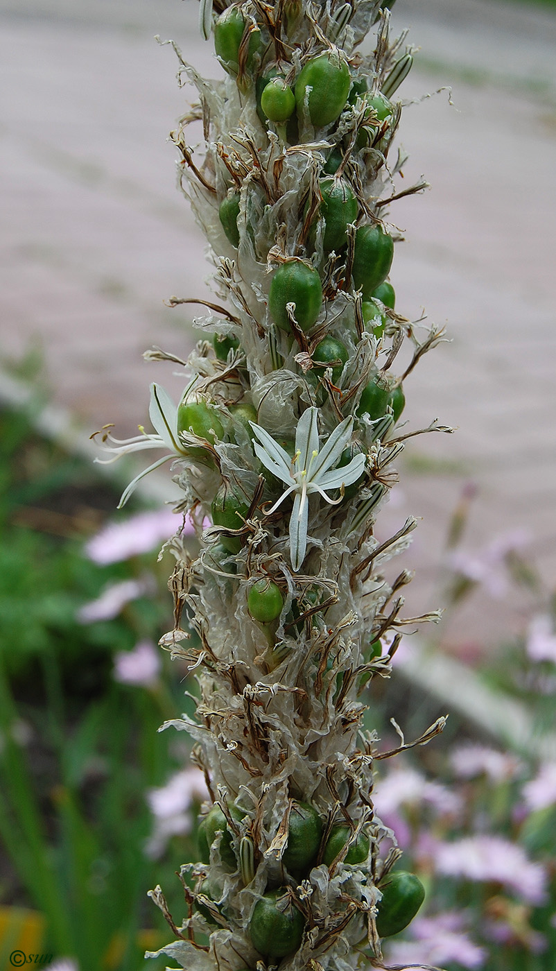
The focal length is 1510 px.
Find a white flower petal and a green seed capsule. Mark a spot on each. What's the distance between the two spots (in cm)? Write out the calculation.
White flower petal: at (298, 531), depth ~ 24.3 cm
Green seed capsule: at (371, 259), depth ~ 25.2 cm
Difference across the image ~ 4.7 cm
Depth difference = 25.2 - 24.3 = 0.9 cm
Straight-line distance = sqrt(difference across the image**2 + depth difference**2) = sqrt(4.7**2 + 0.9**2) = 4.8 cm
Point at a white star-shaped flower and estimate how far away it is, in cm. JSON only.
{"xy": [308, 470], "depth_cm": 24.4}
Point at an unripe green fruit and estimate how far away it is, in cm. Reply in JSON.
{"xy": [301, 837], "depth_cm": 25.1}
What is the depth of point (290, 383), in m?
0.248
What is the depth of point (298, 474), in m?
0.243
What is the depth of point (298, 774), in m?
0.255
